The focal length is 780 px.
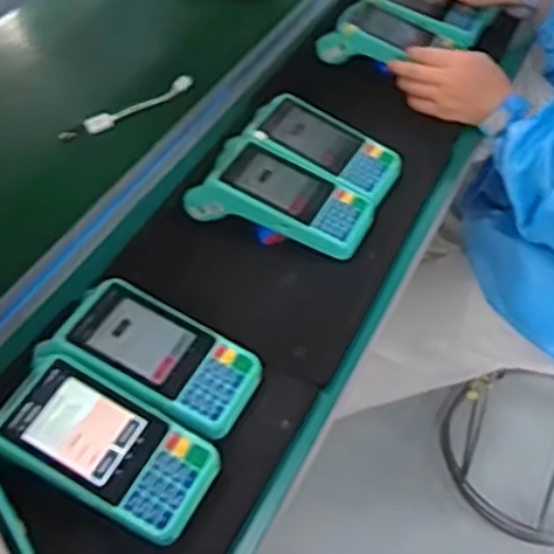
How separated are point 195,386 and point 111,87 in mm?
889

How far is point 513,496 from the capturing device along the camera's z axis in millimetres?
1401

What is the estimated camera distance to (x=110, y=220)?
2.722 ft

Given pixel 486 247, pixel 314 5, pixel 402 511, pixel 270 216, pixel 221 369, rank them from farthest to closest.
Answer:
pixel 402 511
pixel 314 5
pixel 486 247
pixel 270 216
pixel 221 369

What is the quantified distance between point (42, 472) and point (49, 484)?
0.071ft

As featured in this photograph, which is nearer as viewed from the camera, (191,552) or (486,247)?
(191,552)

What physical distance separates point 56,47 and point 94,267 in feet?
2.02

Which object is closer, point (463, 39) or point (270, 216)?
point (270, 216)

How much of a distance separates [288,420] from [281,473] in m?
0.05

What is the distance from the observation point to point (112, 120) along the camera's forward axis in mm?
959

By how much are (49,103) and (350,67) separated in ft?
1.90

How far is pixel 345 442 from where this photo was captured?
1435 mm

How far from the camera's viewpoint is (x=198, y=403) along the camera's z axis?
2.000 feet

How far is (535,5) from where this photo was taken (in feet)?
3.17

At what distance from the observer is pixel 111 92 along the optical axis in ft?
4.52

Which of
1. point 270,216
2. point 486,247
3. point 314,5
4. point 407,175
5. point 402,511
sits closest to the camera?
point 270,216

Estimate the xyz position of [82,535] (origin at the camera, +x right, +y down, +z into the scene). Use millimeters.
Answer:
(-141, 188, 592)

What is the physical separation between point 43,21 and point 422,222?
75.3 centimetres

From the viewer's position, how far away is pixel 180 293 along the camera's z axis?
2.371ft

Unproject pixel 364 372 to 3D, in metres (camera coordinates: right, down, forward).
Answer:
(0.128, 0.139, 1.153)

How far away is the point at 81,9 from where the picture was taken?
1247mm

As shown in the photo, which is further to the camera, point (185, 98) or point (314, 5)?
point (314, 5)

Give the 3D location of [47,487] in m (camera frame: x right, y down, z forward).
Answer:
(-0.171, 0.157, 0.607)
